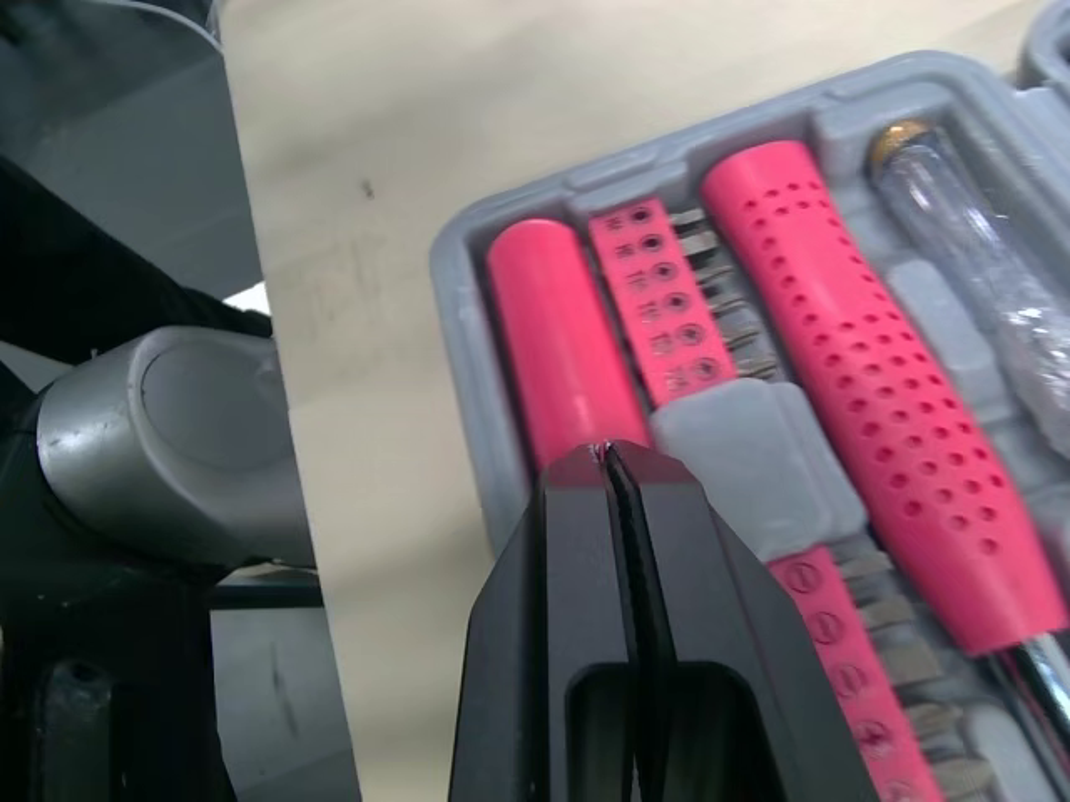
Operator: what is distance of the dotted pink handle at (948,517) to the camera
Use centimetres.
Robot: 9.9 cm.
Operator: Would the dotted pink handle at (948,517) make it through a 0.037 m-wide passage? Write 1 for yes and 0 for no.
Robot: 1
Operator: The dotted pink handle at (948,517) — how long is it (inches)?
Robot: 4.0 in.
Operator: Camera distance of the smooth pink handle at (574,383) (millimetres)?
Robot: 117 mm.
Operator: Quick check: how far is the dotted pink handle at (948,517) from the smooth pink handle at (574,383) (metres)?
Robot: 0.063 m.
